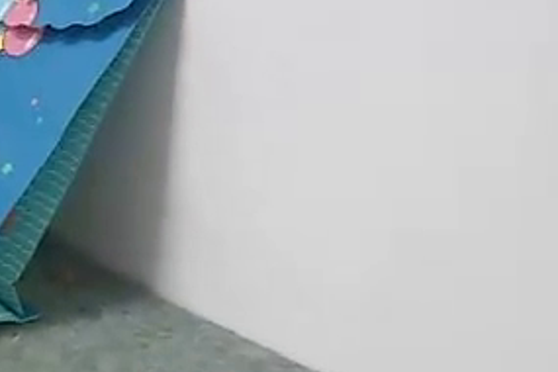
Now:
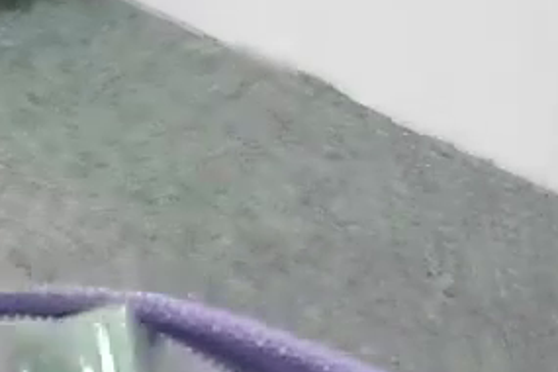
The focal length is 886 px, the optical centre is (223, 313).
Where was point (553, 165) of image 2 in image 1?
out of view
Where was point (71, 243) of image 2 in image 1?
out of view
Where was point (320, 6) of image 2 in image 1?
[359, 322]
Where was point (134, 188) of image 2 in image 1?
out of view
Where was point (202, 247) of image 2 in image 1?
out of view
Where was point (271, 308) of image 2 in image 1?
out of view
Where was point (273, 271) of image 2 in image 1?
out of view
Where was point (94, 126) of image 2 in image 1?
out of view
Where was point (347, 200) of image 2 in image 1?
out of view
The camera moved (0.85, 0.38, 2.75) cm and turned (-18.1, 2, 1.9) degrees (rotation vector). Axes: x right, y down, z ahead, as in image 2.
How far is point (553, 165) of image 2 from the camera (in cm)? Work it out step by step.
In image 1: out of view, so can't triangulate
Depth by eye ≈ 44.5 cm
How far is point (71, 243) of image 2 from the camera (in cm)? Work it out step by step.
In image 1: out of view, so can't triangulate
Depth by eye ≈ 38.9 cm
